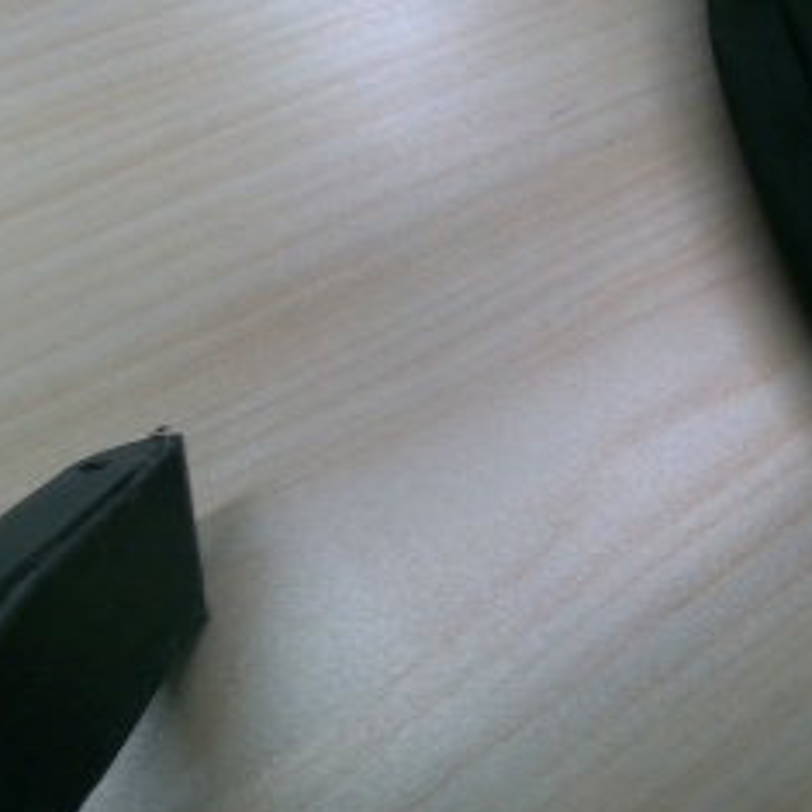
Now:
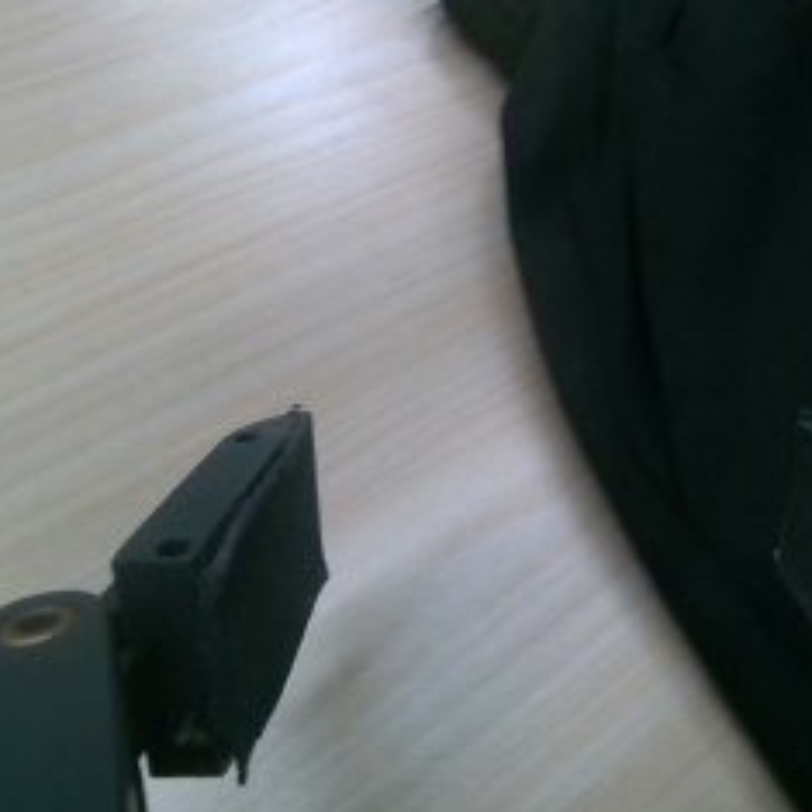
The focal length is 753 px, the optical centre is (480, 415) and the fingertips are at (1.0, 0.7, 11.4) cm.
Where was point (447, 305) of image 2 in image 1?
[625, 144]
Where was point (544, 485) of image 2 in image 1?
[757, 360]
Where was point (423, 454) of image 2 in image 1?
[600, 317]
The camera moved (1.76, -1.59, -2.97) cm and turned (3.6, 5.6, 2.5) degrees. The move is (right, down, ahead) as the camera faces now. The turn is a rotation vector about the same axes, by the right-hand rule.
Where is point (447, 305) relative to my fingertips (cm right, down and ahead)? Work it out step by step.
Match in image 1: (625, 144)
Lens distortion: small
Without the rotation = (625, 144) rotated by (-3.6, -5.6, -2.5) degrees = (537, 195)
Parallax in y = 195 − 305 = -110 px
Pixels from centre = 195 − 415 = -220 px
Depth = (focal length × move down − pixels from centre × move ahead) / parallax = (753 × (-1.59) − (-220) × (-2.97)) / (-110) = (-1197.27 − 653.4) / (-110) = -1850.67 / (-110) = 16.8 cm
Right of the camera = (x − centre x) × depth / focal length = (447 − 480) × 16.8 / 753 = -0.7 cm
Down from the camera = (y − centre y) × depth / focal length = (305 − 415) × 16.8 / 753 = -2.5 cm
Offset = (right, down, depth) − fingertips = (-0.7, -2.5, 16.8) − (1.0, 0.7, 11.4) = (-1.7, -3.2, 5.4) cm
If I closed now, would that point be between the fingertips? no
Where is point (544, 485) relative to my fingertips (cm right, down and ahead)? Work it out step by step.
Match in image 1: (757, 360)
Lens distortion: small
Without the rotation = (757, 360) rotated by (-3.6, -5.6, -2.5) degrees = (674, 398)
Parallax in x = 674 − 544 = 130 px
Pixels from centre = 674 − 480 = 194 px
Depth = (focal length × move right − pixels from centre × move ahead) / parallax = (753 × 1.76 − 194 × (-2.97)) / 130 = (1325.28 − (-576.18)) / 130 = 1901.46 / 130 = 14.6 cm
Right of the camera = (x − centre x) × depth / focal length = (544 − 480) × 14.6 / 753 = 1.2 cm
Down from the camera = (y − centre y) × depth / focal length = (485 − 415) × 14.6 / 753 = 1.4 cm
Offset = (right, down, depth) − fingertips = (1.2, 1.4, 14.6) − (1.0, 0.7, 11.4) = (0.2, 0.7, 3.2) cm
If I closed now, would that point be between the fingertips? no
